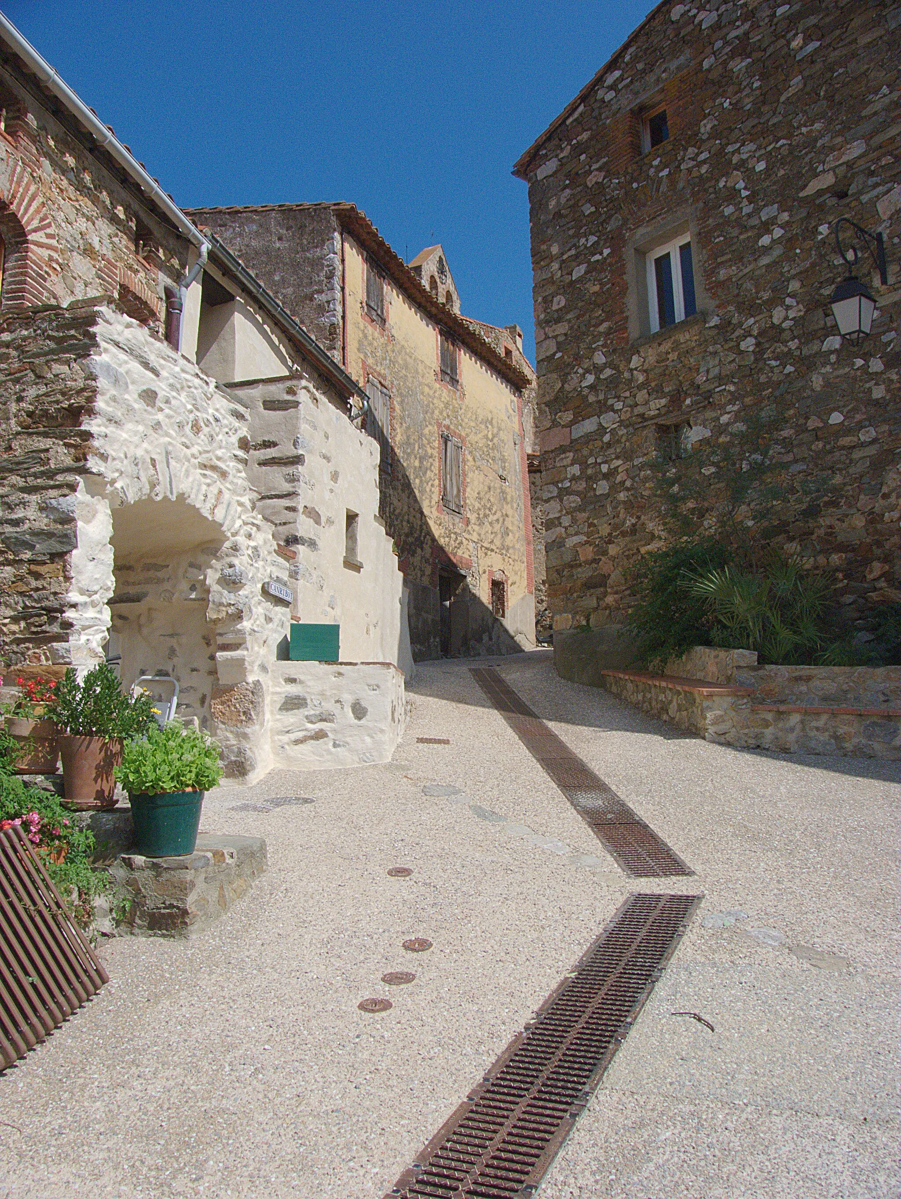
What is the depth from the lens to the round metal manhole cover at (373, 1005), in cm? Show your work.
Opposite edges: (357, 1005), (392, 1005)
True span parallel to the image plane ≈ 12.8 cm
Span in pixels = 392 - 357 = 35 px
Focal length ≈ 790 px
Depth = focal length × true span / span in pixels = 790 × 12.8 / 35 = 288.9 cm
